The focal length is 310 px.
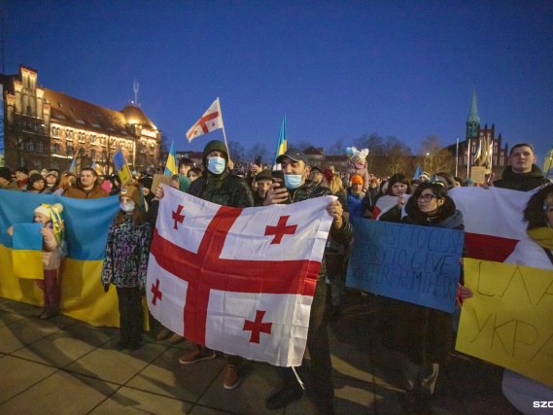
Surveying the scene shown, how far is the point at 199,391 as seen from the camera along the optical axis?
2.80m

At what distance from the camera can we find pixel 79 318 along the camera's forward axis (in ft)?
13.7

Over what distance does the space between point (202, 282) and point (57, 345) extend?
7.10ft

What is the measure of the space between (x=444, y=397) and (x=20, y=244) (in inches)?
211

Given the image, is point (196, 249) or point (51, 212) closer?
point (196, 249)

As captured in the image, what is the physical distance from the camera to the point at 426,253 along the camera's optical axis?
8.44 ft

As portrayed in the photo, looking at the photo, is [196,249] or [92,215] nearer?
[196,249]

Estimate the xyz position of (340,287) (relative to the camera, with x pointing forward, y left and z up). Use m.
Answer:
(4.54, -0.93, -1.16)

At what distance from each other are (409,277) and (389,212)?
2.49ft

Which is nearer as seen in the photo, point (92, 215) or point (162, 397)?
point (162, 397)

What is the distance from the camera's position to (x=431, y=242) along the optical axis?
8.40ft

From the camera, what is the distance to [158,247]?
3.12m

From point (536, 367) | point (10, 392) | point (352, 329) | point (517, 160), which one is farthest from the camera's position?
point (352, 329)

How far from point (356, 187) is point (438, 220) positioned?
3225mm

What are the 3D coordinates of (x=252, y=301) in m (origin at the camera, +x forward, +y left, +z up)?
(2.42, 0.19, -0.73)

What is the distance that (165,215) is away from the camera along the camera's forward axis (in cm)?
318

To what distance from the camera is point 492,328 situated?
198 centimetres

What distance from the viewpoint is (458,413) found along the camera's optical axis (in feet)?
8.51

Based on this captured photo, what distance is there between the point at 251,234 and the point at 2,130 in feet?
141

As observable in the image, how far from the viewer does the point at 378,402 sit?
271cm

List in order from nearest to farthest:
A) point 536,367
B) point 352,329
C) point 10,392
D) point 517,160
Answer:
point 536,367
point 10,392
point 517,160
point 352,329

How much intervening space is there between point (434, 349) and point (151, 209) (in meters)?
3.22

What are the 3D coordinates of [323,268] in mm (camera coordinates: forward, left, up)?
(2550, -381, -500)
